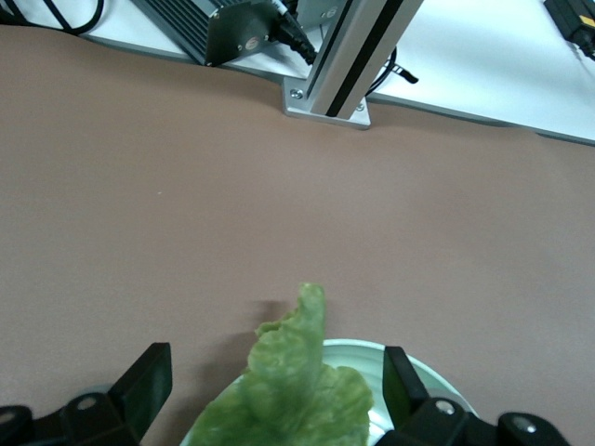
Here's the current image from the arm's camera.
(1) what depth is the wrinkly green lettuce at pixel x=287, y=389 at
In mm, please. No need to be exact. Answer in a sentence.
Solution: Measured from the camera, the wrinkly green lettuce at pixel x=287, y=389 is 168 millimeters away.
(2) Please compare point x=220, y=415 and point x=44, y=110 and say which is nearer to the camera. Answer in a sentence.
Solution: Between point x=220, y=415 and point x=44, y=110, the one more in the foreground is point x=220, y=415.
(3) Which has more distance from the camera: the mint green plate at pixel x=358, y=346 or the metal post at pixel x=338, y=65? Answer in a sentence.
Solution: In this photo, of the metal post at pixel x=338, y=65 and the mint green plate at pixel x=358, y=346, the more distant one is the metal post.
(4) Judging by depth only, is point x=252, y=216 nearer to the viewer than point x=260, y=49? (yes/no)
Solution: Yes.
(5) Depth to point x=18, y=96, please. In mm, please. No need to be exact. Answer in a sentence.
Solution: Point x=18, y=96 is at a depth of 237 millimeters.
